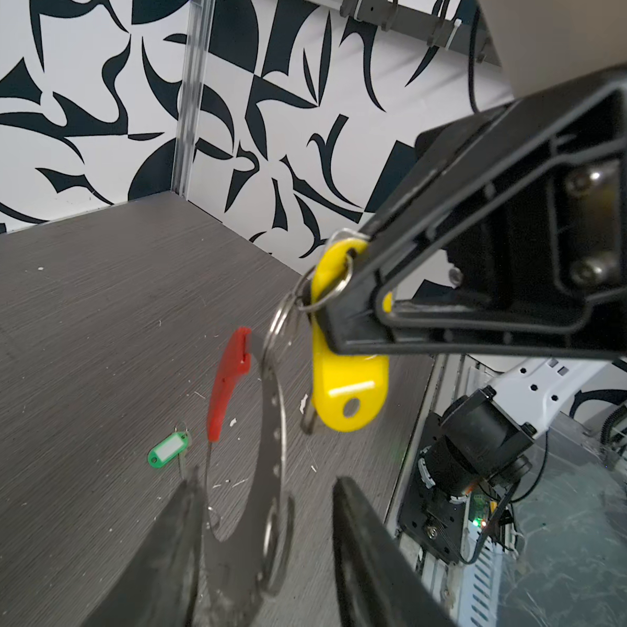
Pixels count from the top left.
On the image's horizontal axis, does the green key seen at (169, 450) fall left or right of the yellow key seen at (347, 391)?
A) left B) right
A

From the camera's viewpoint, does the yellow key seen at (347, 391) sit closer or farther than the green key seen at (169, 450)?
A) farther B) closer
B

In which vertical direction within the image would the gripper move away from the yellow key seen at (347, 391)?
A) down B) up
A

